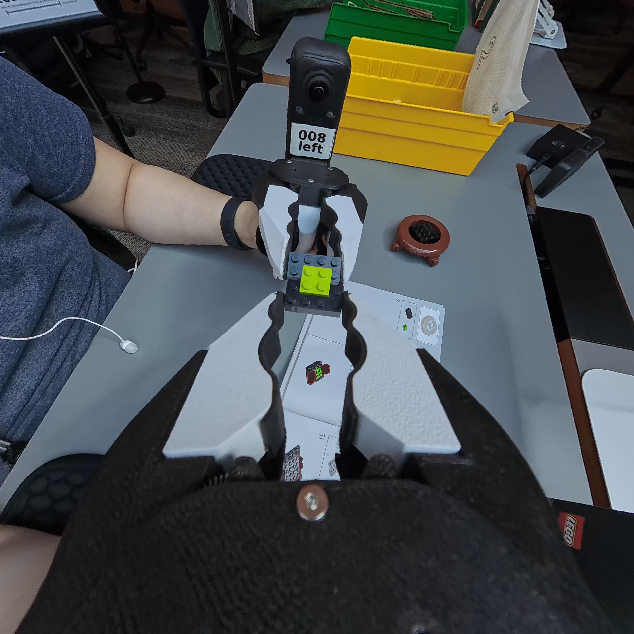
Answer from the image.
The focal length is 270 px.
the camera and the spot at pixel (426, 102) more than 80 cm apart? Yes or no?
no
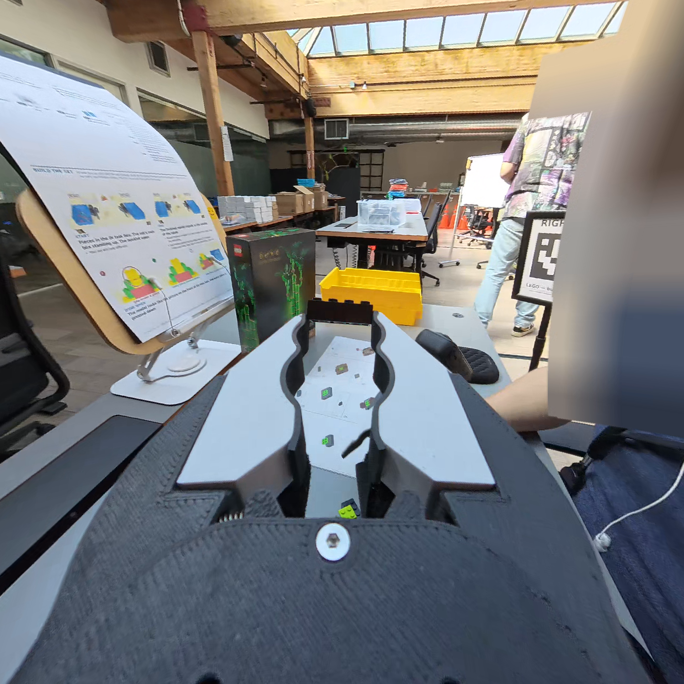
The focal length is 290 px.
the camera and the spot at pixel (644, 537) more than 12 cm apart? Yes or no?
yes
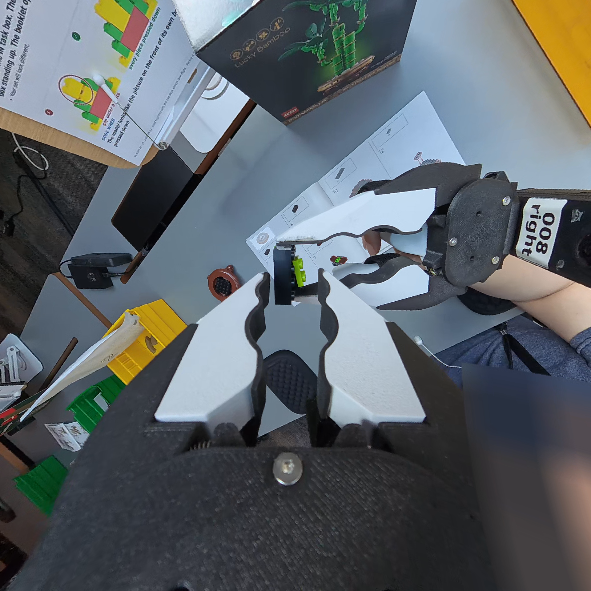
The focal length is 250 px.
the camera and the spot at pixel (23, 30) more than 15 cm apart? Yes or no?
yes
